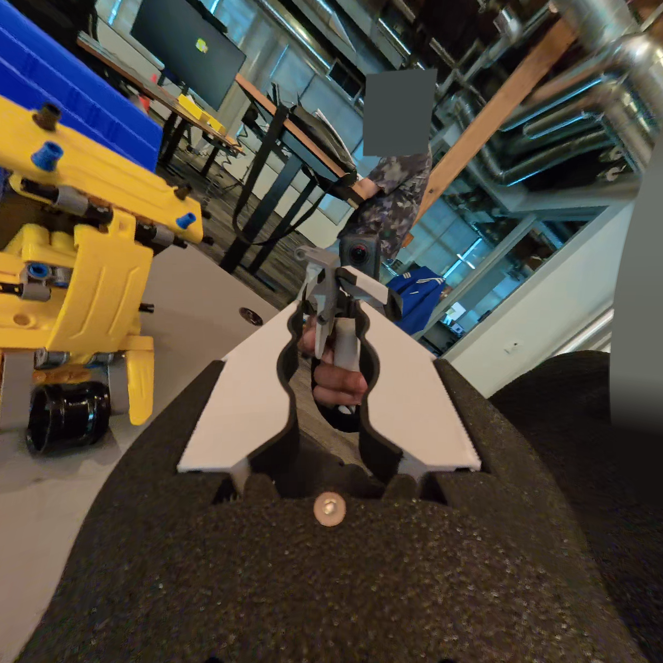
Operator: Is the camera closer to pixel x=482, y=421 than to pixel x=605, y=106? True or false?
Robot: true
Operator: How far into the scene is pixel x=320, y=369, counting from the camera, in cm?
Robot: 24.9 centimetres
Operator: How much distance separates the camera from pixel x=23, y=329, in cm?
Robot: 11.4 centimetres
